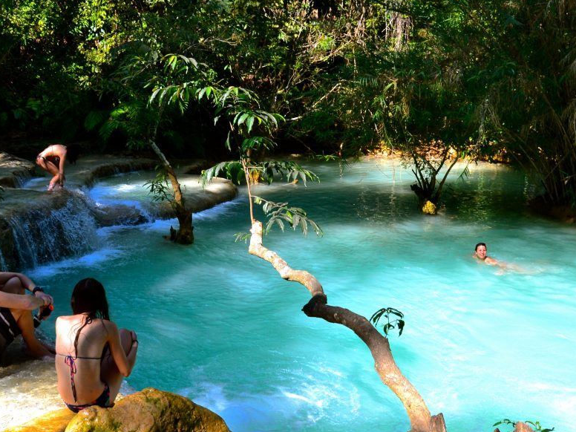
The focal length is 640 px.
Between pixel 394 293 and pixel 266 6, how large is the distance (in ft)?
27.1

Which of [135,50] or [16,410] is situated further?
[135,50]

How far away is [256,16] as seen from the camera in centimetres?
1342

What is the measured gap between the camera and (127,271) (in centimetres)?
841

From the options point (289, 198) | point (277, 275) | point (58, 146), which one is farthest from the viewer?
point (289, 198)

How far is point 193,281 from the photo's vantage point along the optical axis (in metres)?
8.21

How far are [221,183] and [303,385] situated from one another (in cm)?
768

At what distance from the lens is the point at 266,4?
13868mm

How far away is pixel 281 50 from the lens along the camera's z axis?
12.8 m

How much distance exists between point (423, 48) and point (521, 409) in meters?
6.93

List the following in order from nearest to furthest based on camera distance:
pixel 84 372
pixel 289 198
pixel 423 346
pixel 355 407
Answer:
1. pixel 84 372
2. pixel 355 407
3. pixel 423 346
4. pixel 289 198

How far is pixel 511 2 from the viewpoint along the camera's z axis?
9.31m

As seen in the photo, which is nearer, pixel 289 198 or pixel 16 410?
pixel 16 410

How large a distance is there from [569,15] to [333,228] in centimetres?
477

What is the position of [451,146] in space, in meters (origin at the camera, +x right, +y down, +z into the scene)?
(2.84, -1.21, 11.10)

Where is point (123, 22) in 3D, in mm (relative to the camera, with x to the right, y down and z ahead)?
(-3286, -3870, 13032)

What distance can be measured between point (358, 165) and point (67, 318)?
14.2 m

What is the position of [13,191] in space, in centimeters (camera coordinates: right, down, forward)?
(-405, -37, 966)

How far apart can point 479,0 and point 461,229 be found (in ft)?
11.8

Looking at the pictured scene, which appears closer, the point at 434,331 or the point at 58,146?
the point at 434,331

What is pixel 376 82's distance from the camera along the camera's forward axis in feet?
33.3

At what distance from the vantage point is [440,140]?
37.3 feet

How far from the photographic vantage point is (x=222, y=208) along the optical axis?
11965mm
